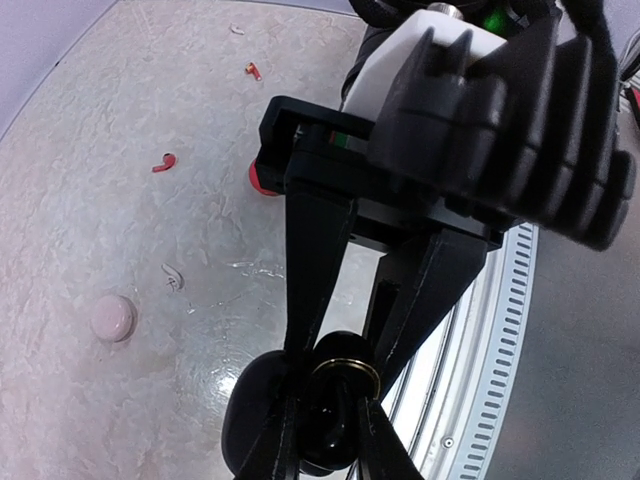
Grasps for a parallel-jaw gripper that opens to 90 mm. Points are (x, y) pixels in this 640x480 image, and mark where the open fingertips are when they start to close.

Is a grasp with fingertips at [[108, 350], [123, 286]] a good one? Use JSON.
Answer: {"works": true}

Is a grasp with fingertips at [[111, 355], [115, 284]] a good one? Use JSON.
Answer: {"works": true}

